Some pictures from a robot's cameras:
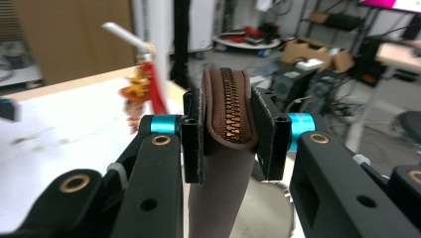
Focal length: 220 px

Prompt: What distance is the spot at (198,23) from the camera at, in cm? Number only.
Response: 259.3

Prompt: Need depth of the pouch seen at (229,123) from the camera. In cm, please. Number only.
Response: 9.9

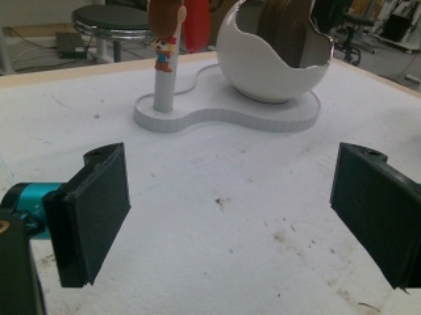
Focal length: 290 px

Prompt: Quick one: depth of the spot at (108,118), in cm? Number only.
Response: 28.4

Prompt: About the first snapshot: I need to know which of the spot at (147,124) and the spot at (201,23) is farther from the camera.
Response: spot at (201,23)

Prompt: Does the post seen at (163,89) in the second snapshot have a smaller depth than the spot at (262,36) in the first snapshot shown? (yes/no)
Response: yes

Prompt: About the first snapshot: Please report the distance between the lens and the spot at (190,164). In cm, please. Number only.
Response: 8.7

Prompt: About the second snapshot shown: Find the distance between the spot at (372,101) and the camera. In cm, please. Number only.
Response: 45.8

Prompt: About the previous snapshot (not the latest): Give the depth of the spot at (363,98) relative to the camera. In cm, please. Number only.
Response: 188.0

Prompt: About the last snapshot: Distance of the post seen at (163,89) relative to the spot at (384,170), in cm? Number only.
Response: 22.9

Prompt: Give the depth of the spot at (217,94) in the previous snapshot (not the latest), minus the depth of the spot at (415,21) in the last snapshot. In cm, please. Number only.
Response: -351.1

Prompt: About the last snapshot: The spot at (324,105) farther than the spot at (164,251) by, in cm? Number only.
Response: 23.1

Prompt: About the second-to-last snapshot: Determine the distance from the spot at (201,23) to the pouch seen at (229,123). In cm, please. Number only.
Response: 276.2

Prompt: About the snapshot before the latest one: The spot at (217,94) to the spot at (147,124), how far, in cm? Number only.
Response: 4.0

